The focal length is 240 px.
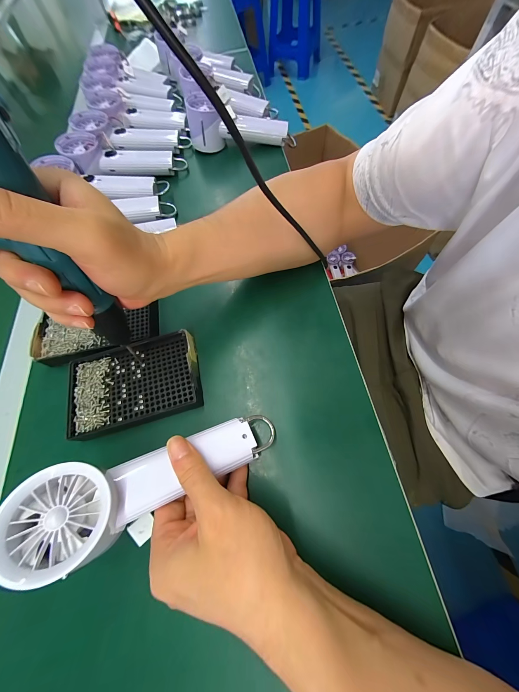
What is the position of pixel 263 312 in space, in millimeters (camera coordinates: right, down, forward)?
(4, -42, 296)

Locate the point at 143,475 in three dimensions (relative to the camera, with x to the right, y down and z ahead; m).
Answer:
(-0.090, 0.100, 0.182)

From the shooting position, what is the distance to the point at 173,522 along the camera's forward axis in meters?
0.173

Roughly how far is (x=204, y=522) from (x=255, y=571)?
0.134 ft

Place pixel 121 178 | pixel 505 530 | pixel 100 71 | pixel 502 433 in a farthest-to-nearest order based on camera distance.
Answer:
pixel 505 530 → pixel 100 71 → pixel 121 178 → pixel 502 433

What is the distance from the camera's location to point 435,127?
0.180 metres

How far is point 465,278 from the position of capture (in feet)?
0.799

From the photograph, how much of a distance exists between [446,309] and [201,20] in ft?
3.701

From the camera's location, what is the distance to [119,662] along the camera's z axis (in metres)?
0.249

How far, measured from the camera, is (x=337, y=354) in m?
0.276

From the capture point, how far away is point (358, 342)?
41.8cm

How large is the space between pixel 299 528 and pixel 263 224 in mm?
285

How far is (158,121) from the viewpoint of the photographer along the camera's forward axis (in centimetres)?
45.2

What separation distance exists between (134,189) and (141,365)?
0.301 metres

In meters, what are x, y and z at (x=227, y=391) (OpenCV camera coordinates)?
(-0.036, 0.052, 0.264)

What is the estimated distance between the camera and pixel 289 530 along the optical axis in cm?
20.6

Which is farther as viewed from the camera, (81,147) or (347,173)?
(81,147)

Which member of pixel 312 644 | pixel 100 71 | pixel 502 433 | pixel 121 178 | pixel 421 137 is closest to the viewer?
pixel 312 644

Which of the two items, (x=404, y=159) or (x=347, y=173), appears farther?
(x=347, y=173)

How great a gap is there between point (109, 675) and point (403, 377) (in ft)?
1.588

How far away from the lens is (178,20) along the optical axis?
2.295 feet

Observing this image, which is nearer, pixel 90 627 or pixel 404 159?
pixel 404 159

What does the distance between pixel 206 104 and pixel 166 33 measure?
416 millimetres
